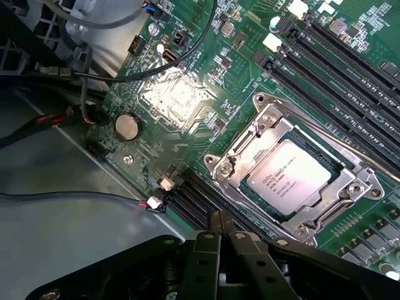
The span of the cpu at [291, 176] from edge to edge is 4.3 centimeters.
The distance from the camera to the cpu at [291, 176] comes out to 16.1 centimeters.
